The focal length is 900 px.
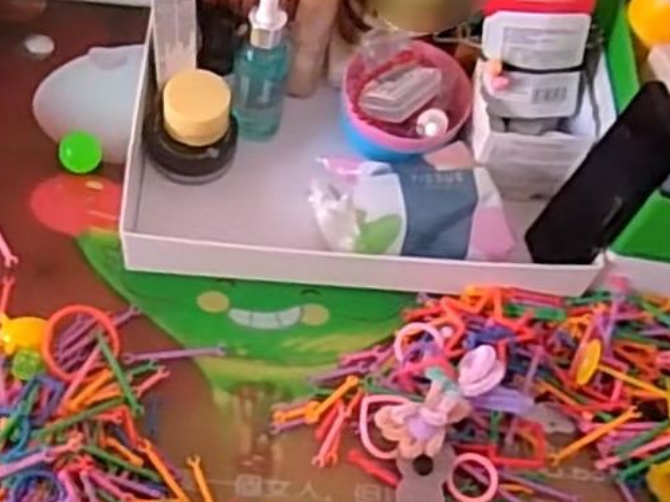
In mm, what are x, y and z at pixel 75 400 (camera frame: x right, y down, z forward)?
(-151, 87, 509)

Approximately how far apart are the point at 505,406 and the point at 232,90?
26.7 cm

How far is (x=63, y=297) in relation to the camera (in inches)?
21.97

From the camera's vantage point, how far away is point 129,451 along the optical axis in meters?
0.51

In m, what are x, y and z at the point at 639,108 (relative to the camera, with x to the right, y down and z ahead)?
(0.171, -0.081, 0.530)

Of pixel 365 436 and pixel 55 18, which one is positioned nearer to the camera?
pixel 365 436

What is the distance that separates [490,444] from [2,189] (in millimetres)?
355

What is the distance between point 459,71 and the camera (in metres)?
0.62

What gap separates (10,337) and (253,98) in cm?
22.2

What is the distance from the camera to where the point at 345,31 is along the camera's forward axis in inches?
25.67

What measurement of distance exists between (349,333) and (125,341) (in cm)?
14.2

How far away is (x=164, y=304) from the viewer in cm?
56.8

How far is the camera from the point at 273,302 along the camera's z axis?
584mm

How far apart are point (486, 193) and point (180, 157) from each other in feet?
0.66

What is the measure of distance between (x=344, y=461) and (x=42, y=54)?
374 mm

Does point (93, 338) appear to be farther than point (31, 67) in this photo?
No

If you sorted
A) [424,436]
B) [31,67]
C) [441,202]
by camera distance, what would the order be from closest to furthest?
1. [424,436]
2. [441,202]
3. [31,67]

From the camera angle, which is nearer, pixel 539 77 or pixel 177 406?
pixel 177 406

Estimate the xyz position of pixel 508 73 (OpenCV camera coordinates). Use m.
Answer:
(0.109, -0.113, 0.589)

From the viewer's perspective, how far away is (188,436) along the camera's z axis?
0.53m

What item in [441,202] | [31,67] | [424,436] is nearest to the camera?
[424,436]

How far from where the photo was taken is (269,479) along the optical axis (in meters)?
0.52

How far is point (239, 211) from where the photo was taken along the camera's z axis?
23.98 inches
